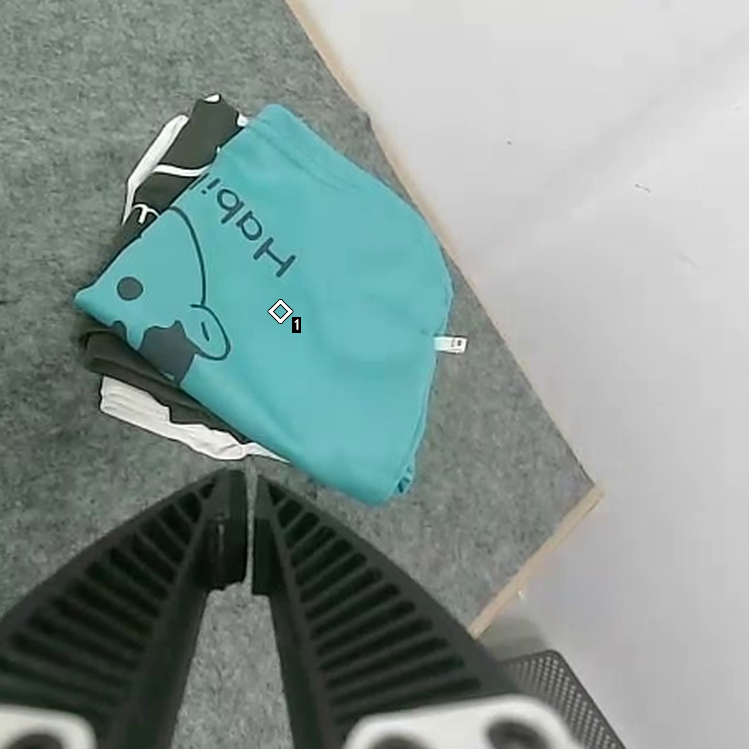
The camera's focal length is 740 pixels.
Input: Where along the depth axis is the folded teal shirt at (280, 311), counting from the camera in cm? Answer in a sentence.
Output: It's roughly 31.7 cm from the lens.
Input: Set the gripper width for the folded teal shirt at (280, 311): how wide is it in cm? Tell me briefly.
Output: Probably around 13.9 cm.
